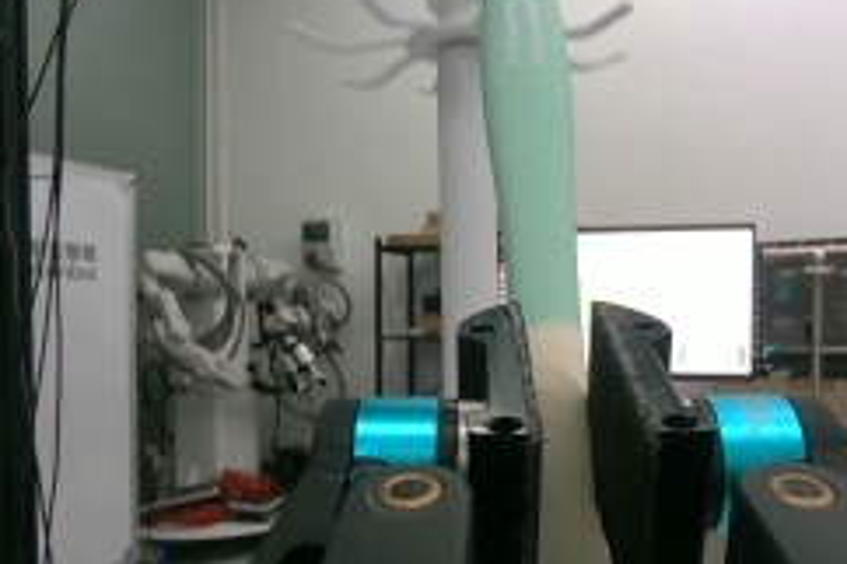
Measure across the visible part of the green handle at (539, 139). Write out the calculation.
True span: about 1.6 cm
Edge pixels: (486, 143), (573, 138)
Span in the image = sqrt((573 - 486)^2 + (143 - 138)^2) = 87 px
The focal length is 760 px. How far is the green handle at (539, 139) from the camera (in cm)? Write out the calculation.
Depth = focal length * true span / span in the image = 760 * 1.6 / 87 = 14.0 cm
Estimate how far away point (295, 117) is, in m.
3.428
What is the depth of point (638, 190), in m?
2.816
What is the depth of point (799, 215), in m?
2.640
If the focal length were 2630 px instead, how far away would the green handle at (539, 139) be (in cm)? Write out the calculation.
Depth = focal length * true span / span in the image = 2630 * 1.6 / 87 = 48.4 cm
